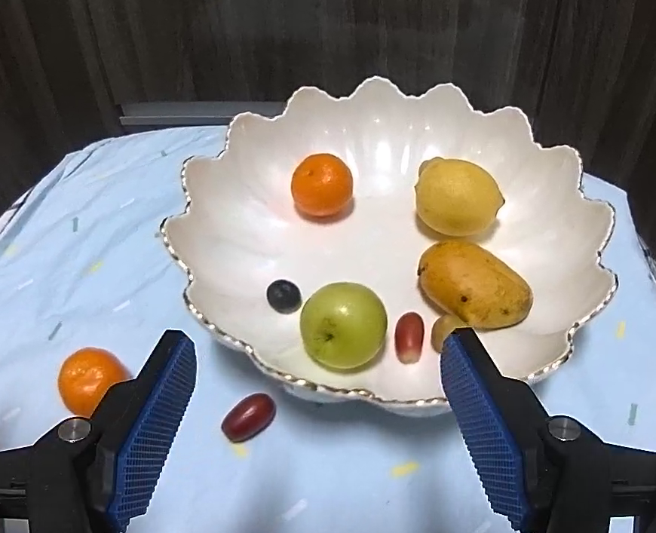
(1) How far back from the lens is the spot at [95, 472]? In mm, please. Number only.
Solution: 69
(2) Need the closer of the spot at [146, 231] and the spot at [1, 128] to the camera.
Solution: spot at [146, 231]
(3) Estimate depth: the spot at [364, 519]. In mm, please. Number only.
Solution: 215
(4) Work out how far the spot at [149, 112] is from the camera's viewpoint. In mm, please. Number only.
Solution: 603
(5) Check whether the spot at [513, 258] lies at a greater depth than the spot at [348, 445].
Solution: yes
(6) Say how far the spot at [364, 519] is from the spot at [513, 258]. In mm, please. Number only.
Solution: 204
